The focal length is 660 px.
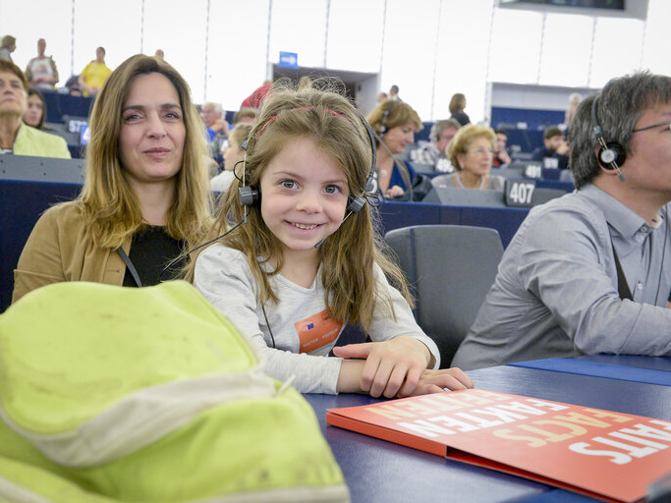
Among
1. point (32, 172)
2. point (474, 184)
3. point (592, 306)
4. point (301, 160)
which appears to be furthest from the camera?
point (474, 184)

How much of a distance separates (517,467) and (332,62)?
51.3 ft

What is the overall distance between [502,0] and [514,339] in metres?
12.6

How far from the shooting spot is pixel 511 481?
603mm

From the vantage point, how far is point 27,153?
3.78 meters

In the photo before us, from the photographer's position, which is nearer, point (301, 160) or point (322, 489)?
point (322, 489)

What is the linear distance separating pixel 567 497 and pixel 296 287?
0.84m

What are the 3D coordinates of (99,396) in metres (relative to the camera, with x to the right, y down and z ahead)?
(-0.15, 0.09, 0.42)

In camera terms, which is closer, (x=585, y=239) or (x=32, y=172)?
(x=585, y=239)

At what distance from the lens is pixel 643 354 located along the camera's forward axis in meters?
1.49

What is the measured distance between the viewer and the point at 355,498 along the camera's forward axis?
55 centimetres

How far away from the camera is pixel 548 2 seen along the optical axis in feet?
41.2

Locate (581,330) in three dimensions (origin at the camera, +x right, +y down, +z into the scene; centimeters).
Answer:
(57, 18, 154)

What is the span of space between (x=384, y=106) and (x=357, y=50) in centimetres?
1114

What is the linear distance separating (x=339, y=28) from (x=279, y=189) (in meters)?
14.9

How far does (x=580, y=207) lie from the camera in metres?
1.76

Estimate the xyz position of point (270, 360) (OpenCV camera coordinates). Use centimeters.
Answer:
(-11, 18, 110)

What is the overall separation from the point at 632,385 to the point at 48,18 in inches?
563

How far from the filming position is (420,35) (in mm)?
15658

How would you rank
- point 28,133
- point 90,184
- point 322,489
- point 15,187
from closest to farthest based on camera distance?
point 322,489
point 90,184
point 15,187
point 28,133

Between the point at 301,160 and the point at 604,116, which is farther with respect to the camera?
the point at 604,116

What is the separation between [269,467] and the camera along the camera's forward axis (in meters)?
0.36

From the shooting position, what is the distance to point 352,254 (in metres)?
1.42
